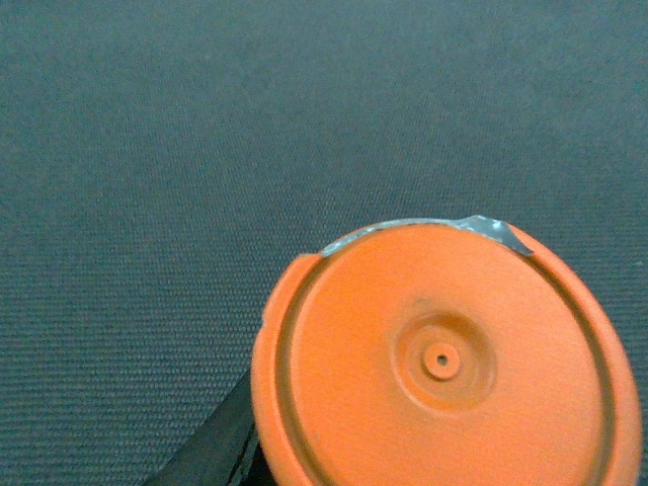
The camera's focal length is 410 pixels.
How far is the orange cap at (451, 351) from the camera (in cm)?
6.2
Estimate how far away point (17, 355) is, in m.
0.15
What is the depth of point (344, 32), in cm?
28.5
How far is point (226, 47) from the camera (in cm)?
27.6
